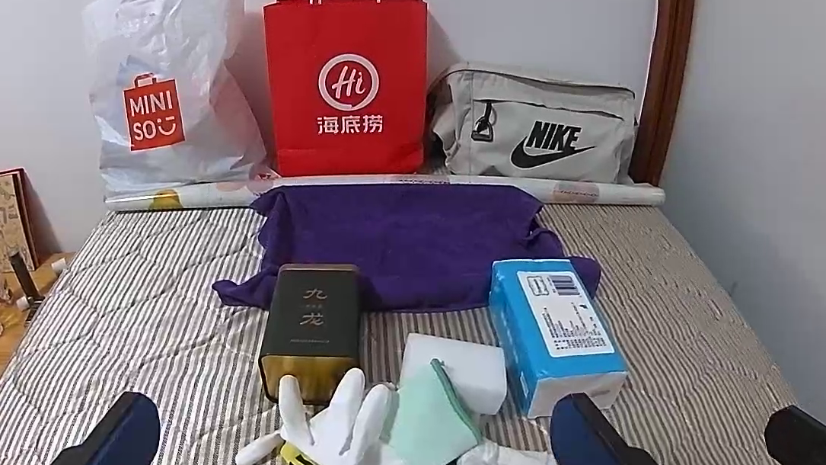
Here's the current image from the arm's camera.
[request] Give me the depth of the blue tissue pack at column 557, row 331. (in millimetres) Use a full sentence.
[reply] From where the picture was taken, the blue tissue pack at column 557, row 331 is about 376 mm away.
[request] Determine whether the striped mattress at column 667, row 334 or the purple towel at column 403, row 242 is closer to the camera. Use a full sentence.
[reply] Of the striped mattress at column 667, row 334 and the purple towel at column 403, row 242, the camera is closer to the striped mattress.
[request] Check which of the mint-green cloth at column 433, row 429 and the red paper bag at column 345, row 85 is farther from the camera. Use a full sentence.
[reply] Out of the mint-green cloth at column 433, row 429 and the red paper bag at column 345, row 85, the one further from the camera is the red paper bag.
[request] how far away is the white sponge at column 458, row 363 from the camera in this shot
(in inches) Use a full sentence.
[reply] From where the picture was taken, the white sponge at column 458, row 363 is about 13.8 in away.
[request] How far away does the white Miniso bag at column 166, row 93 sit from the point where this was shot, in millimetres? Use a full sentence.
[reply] The range from the camera to the white Miniso bag at column 166, row 93 is 566 mm.
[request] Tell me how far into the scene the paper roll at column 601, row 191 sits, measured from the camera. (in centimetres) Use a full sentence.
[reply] Seen from the camera, the paper roll at column 601, row 191 lies at a depth of 66.4 cm.
